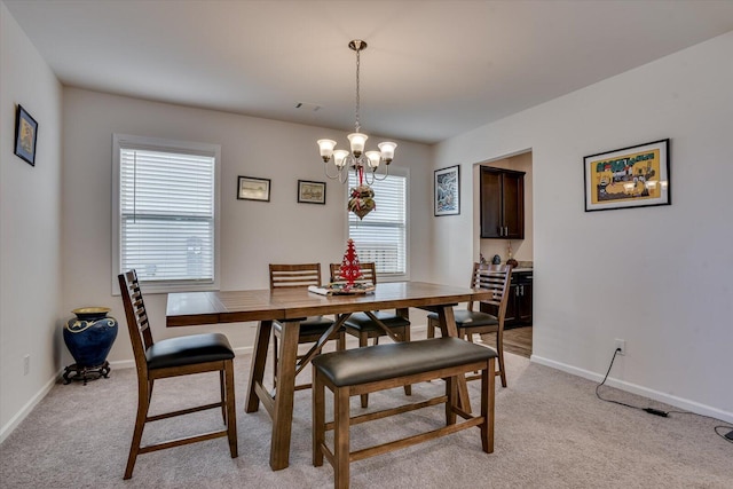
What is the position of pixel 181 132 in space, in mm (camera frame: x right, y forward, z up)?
(-1846, 3730, 1120)

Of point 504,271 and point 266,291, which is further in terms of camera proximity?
point 504,271

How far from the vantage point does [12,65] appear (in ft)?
7.61

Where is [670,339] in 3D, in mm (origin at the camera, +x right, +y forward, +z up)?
(2199, 2703, -688)

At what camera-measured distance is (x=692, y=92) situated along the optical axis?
8.56 ft

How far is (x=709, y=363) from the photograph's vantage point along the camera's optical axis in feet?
8.23

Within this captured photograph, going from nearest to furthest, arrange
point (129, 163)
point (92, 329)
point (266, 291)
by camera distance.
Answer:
point (266, 291) < point (92, 329) < point (129, 163)

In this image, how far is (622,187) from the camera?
299cm

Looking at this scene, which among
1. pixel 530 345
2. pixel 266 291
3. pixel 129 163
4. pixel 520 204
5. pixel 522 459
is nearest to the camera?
pixel 522 459

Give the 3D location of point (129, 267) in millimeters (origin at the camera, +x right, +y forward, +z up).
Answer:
(-2227, 3520, -216)

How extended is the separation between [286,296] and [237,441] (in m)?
0.86

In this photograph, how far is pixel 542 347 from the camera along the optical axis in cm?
362

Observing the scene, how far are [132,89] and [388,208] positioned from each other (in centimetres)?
299

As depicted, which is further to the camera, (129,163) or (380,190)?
(380,190)

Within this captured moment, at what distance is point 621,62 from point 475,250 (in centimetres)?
228

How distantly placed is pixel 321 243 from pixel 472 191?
6.25 feet

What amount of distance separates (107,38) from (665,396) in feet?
15.3

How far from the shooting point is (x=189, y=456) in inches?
78.5

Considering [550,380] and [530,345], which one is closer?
[550,380]

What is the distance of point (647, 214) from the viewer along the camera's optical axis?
2.84 m

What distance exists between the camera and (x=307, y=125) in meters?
4.31

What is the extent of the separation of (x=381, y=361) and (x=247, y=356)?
8.14 ft

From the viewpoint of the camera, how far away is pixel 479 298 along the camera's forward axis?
2.49 meters
